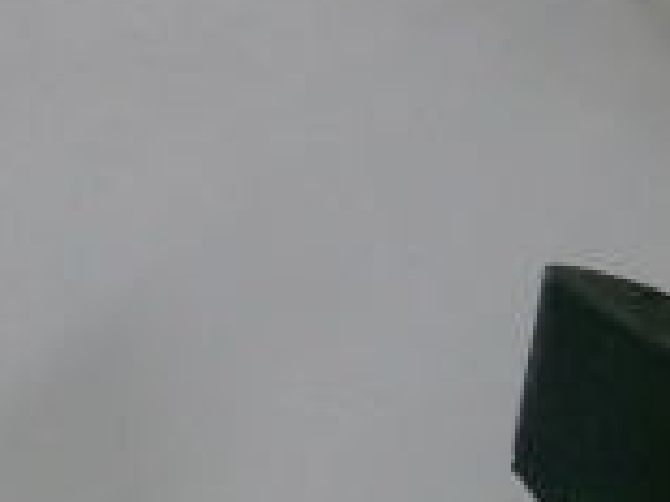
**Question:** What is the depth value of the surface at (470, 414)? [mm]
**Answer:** 220

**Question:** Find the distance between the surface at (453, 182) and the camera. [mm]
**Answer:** 267

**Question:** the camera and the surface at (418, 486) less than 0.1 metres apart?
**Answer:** Nope.

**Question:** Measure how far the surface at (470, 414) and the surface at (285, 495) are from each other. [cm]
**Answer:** 5.3

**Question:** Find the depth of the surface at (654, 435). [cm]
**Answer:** 9.4

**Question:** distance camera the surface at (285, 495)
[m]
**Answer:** 0.187

